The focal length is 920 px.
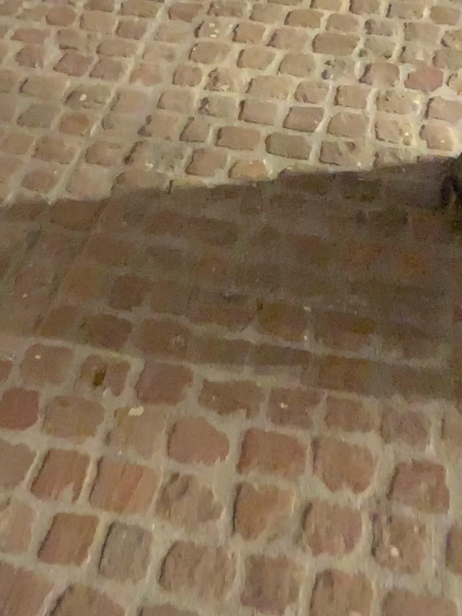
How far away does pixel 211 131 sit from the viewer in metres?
2.15

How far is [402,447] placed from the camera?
1.52 metres

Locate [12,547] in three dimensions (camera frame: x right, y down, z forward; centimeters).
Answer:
(-33, 36, 138)

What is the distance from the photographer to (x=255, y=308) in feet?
5.69

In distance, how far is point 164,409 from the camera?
5.15 ft

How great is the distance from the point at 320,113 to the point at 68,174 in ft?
2.06

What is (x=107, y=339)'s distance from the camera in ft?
5.51

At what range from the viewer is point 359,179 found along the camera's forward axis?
2.03 meters

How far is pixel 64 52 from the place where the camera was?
7.81 ft

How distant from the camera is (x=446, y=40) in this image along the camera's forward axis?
2.46m

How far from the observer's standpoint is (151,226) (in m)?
1.90

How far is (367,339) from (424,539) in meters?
0.41

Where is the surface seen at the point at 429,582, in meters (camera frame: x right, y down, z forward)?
(0.29, 0.40, 1.35)

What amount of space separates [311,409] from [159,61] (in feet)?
3.86

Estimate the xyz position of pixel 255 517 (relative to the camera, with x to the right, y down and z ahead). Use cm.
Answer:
(4, 32, 142)
